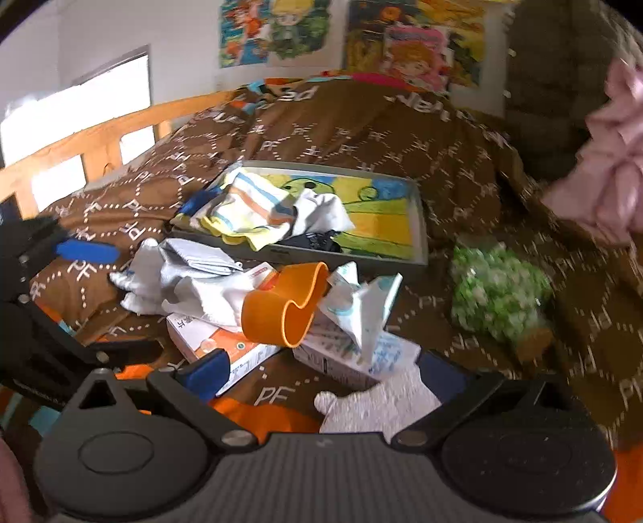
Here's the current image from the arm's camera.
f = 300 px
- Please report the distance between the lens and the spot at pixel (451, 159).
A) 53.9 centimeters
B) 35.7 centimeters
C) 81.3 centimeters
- A
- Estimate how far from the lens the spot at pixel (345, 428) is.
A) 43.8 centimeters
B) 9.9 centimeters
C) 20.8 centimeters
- C
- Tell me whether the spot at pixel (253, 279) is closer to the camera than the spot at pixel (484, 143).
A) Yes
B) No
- A
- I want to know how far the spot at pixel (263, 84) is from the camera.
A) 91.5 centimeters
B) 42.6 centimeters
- A
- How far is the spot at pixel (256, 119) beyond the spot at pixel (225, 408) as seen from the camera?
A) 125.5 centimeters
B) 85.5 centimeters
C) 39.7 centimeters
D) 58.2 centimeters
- C
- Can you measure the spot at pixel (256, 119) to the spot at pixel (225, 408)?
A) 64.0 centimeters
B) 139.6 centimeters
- A
